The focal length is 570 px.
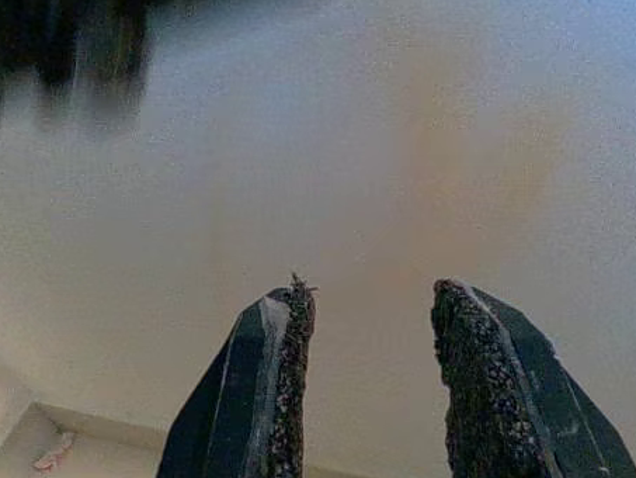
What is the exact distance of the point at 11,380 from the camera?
82.8 cm

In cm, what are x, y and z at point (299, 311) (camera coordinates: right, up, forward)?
(-0.3, -1.3, 10.0)

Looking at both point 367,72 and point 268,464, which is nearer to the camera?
point 268,464

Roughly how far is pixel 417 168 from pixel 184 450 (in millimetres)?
266

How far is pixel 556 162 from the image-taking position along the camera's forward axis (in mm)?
295

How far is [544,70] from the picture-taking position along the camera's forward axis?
26.9 centimetres

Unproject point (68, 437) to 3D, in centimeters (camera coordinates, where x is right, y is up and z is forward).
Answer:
(-36.4, -28.9, 82.9)

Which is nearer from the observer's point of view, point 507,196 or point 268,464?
point 268,464

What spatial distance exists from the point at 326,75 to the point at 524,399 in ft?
0.81

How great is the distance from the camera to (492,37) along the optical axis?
26.5 cm

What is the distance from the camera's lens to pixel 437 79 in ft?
0.94

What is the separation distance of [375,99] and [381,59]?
2.2 centimetres

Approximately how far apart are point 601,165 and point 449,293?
0.732 ft

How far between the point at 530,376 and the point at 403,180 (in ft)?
0.83

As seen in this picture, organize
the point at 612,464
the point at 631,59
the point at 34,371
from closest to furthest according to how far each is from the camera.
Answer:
1. the point at 612,464
2. the point at 631,59
3. the point at 34,371

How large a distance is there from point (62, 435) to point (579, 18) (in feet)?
2.78

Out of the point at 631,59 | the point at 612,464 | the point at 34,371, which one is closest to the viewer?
the point at 612,464

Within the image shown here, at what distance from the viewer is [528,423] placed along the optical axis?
0.07 m

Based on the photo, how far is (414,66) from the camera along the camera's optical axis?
284 mm

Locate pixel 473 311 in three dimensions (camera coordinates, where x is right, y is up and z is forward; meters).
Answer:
(0.026, -0.012, 0.096)

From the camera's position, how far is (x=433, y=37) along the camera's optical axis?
272mm

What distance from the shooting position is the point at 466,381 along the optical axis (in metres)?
0.09

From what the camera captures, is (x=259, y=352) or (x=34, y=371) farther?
(x=34, y=371)
